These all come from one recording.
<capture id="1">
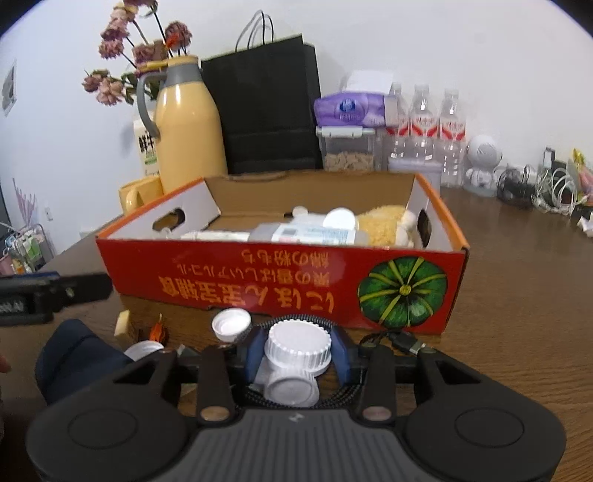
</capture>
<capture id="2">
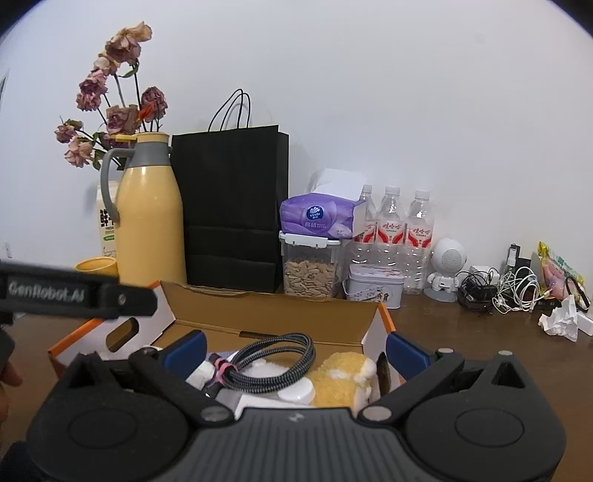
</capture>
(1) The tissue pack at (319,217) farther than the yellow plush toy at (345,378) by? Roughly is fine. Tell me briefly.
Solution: It's 25 centimetres deeper.
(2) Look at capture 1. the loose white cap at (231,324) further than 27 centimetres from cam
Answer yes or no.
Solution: No.
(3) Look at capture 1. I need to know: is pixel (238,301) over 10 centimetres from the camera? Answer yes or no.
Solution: Yes.
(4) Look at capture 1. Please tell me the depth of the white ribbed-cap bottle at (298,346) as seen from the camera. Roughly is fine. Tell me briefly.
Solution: Close to 13 centimetres.
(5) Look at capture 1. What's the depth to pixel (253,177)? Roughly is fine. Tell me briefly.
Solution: Looks like 39 centimetres.
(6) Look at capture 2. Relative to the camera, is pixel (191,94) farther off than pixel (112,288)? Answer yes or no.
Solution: Yes.
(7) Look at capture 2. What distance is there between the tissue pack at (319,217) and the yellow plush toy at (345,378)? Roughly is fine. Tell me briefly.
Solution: Approximately 30 centimetres.
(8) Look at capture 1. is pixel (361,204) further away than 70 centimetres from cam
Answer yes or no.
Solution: No.
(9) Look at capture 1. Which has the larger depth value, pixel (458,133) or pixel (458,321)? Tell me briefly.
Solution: Pixel (458,133), I'd say.
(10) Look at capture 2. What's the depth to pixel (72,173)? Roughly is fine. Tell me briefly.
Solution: Pixel (72,173) sits about 69 centimetres away.
